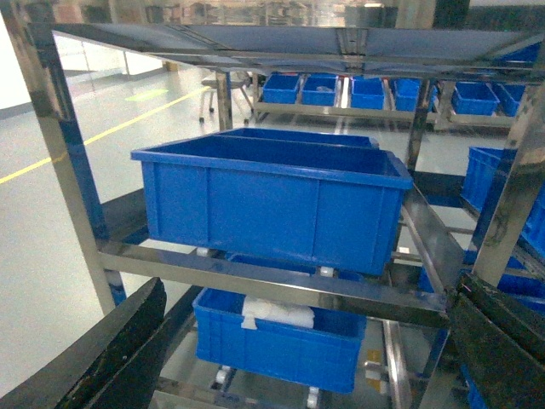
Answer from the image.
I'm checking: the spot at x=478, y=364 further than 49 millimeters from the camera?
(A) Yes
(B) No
(A)
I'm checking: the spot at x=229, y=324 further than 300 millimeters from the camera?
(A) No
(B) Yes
(B)
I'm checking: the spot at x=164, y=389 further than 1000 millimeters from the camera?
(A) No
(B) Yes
(A)
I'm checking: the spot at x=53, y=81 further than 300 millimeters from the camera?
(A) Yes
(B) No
(A)
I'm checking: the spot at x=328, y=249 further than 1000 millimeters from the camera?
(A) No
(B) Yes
(A)
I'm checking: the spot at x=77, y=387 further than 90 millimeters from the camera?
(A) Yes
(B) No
(B)
